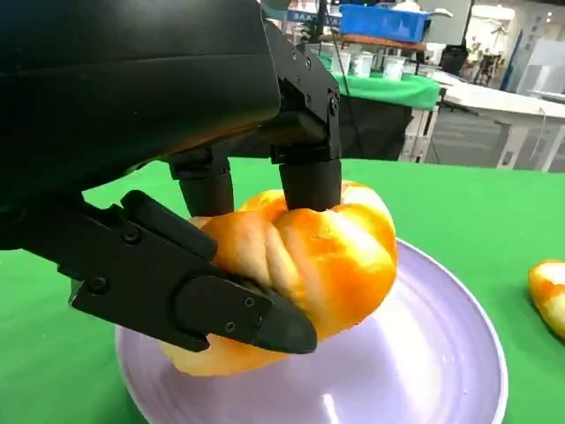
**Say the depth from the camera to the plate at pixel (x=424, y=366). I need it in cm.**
18.2

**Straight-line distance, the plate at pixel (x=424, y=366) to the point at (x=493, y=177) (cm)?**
42.8

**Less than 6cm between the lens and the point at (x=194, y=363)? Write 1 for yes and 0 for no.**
0

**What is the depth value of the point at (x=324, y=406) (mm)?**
158

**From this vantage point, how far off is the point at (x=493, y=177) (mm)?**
514

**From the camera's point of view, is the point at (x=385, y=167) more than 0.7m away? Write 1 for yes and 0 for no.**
0

